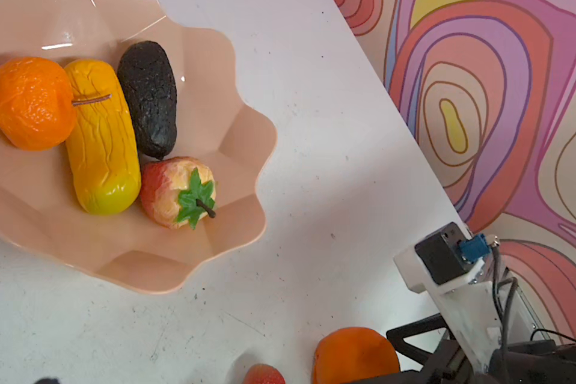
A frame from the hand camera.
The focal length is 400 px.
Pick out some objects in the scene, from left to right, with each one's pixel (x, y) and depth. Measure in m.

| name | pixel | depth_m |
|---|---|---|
| yellow fruit | [101, 149] | 0.291 |
| black avocado | [146, 78] | 0.341 |
| red fruit with leaf | [176, 192] | 0.304 |

